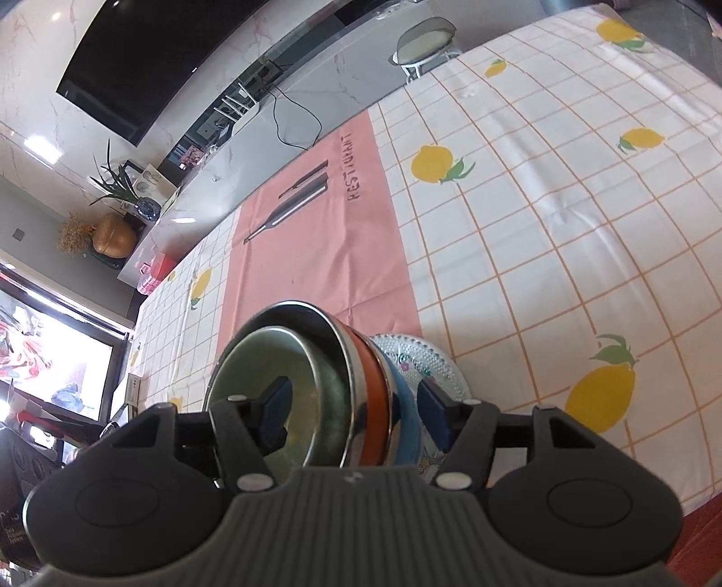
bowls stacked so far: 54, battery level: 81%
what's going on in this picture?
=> a black two-fingered gripper is reaching over a stack of bowls and a patterned plate on a table covered with a lemon-print cloth, with a dark screen on the wall behind.
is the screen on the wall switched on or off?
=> it looks off
Next: the point at <203, 358> or the point at <122, 259>, which is closer to the camera?
=> The point at <203, 358>
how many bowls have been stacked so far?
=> 54 bowls
please estimate depth for the big dark tv located at <181, 59>
Measure in m.
=> 1.116 metres
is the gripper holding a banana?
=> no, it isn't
